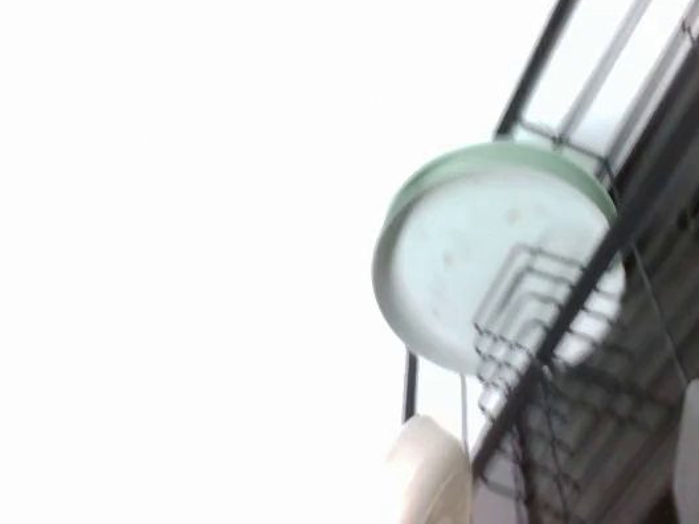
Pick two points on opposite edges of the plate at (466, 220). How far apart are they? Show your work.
Real size: about 18.7 cm
Edge pixels: (416, 353), (540, 149)
Size in the image = sqrt((540 - 416)^2 + (353 - 149)^2) = 239 px
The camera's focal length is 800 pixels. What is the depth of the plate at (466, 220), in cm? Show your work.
Distance from the camera = focal length * real size / size in the image = 800 * 18.7 / 239 = 62.6 cm
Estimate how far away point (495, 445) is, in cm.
51.7
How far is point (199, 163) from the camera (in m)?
0.701
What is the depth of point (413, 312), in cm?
62.5
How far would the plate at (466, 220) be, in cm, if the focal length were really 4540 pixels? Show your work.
Distance from the camera = focal length * real size / size in the image = 4540 * 18.7 / 239 = 355.2 cm
